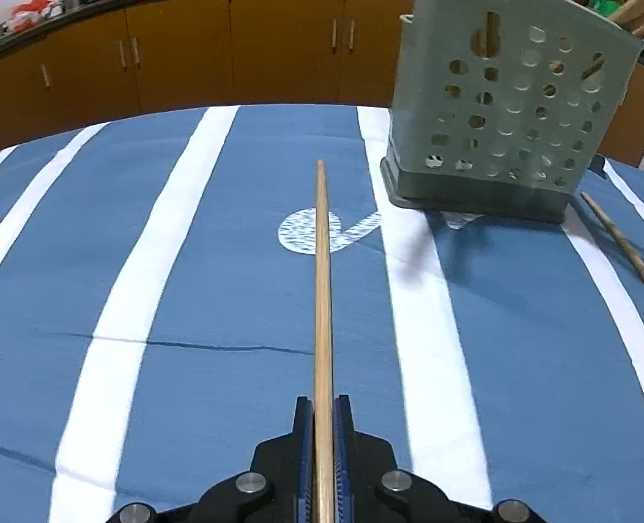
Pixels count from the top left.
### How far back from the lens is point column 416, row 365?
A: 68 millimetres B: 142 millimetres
B

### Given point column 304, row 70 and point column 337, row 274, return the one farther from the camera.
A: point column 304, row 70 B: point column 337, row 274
A

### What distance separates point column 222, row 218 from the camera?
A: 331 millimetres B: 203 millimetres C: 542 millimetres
B

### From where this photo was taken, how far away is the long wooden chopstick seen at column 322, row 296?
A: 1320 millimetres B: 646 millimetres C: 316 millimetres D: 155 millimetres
D

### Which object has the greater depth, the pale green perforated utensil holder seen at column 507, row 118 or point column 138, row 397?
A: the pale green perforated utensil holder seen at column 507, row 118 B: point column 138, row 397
A

